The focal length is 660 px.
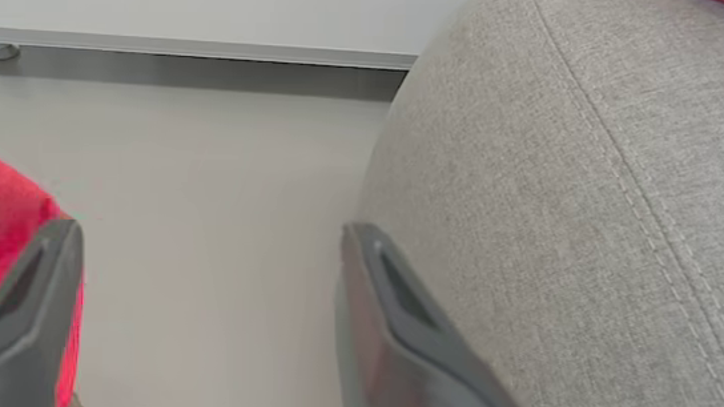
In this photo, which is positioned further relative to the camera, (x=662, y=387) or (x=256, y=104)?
(x=256, y=104)

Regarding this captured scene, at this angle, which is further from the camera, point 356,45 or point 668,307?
point 356,45

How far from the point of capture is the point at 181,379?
20.05 inches

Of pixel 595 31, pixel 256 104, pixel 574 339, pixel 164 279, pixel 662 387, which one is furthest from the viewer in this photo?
pixel 256 104

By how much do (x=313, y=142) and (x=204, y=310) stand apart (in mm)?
245

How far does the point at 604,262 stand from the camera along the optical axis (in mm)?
255

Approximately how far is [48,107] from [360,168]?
352 millimetres

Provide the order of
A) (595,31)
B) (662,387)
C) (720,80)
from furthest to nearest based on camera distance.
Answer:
(595,31) → (720,80) → (662,387)

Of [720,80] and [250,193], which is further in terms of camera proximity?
[250,193]

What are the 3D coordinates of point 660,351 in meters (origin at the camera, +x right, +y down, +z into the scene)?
(0.089, 0.046, 0.231)

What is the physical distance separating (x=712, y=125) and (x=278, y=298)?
38.2 centimetres

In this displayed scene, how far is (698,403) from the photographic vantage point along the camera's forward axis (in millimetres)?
218

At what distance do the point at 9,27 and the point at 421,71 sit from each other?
0.474 m

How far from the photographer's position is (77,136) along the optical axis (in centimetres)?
65.6

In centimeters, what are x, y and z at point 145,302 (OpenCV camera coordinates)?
(-18.4, 8.7, 54.5)

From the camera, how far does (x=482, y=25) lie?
0.363 metres

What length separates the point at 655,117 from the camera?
0.279 metres

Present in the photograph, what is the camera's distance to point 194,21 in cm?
66.2

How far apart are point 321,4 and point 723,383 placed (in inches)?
21.03

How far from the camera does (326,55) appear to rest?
2.347 ft

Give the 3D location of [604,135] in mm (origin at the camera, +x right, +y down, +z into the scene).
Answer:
(90, -27, 282)

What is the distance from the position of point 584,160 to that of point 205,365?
0.351 m

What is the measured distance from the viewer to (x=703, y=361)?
22.4 cm
